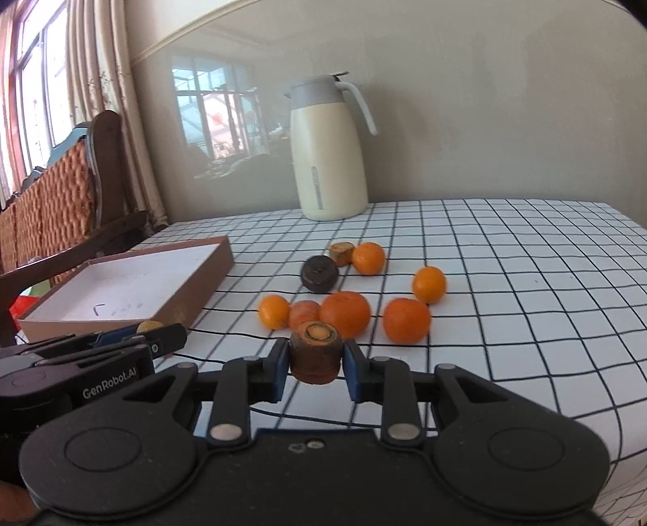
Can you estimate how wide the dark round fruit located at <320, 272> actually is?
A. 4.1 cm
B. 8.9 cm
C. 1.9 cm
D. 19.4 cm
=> A. 4.1 cm
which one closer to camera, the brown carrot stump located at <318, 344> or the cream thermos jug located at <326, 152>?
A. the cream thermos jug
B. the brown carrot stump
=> B. the brown carrot stump
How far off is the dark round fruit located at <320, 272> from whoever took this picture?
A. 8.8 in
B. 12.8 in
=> B. 12.8 in
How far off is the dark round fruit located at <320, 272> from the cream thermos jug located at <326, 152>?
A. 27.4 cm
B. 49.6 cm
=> A. 27.4 cm
